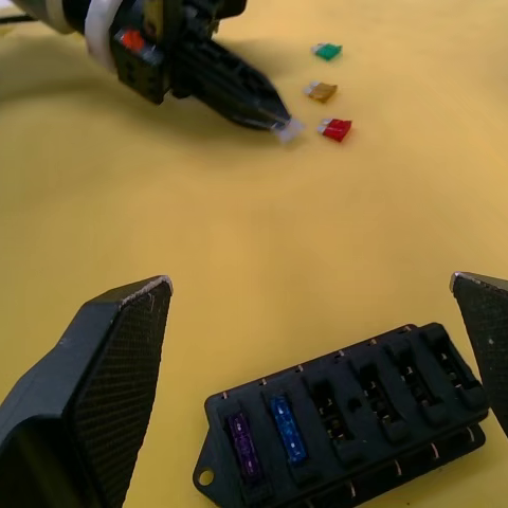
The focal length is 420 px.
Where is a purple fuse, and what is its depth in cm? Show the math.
Position in the image: (238, 425)
Opposite edges: (234, 414), (254, 481)
Apparent size = √((254 - 234)² + (481 - 414)²) = 70 px
True size ≈ 2.2 cm
Distance = focal length · true size / apparent size = 420 · 2.2 / 70 = 13.2 cm
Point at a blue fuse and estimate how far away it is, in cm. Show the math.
Position in the image: (288, 429)
Opposite edges: (275, 396), (300, 462)
Apparent size = √((300 - 275)² + (462 - 396)²) = 71 px
True size ≈ 2.3 cm
Distance = focal length · true size / apparent size = 420 · 2.3 / 71 = 13.6 cm
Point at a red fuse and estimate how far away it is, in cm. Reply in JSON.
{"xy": [332, 127], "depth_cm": 26.9}
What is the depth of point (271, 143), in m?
0.266
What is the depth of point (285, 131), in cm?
27.0
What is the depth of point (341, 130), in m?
0.267
